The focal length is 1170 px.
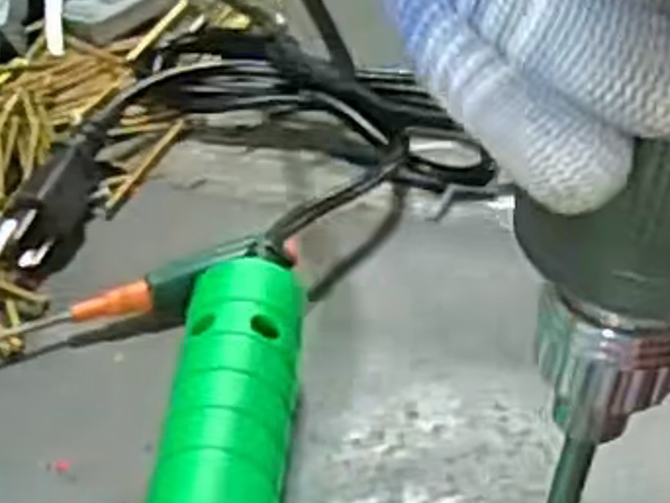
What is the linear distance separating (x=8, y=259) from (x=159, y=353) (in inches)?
2.73

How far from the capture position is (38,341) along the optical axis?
373 millimetres

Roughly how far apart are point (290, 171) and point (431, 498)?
16.2 cm

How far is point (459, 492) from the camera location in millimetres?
324

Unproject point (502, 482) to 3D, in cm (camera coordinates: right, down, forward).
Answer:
(4.6, 6.4, 32.7)

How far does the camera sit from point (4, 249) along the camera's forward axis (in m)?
0.395

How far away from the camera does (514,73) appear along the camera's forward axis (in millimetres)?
145

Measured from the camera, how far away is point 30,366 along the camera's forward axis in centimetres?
36.7

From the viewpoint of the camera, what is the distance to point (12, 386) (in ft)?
1.184

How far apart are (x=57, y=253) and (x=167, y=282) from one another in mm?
49

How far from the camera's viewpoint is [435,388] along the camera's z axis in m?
0.355

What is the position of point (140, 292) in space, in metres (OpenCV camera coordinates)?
(-0.064, 0.013, 0.379)

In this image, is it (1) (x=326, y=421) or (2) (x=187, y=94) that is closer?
(1) (x=326, y=421)

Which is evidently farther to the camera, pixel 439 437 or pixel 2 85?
pixel 2 85

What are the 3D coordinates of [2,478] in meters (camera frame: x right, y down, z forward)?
(-0.097, 0.067, 0.332)

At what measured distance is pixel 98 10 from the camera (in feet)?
1.708

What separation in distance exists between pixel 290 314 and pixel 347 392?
4.2 cm

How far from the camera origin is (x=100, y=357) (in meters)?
0.370

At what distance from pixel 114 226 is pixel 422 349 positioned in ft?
0.423

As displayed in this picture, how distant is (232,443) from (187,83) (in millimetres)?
211
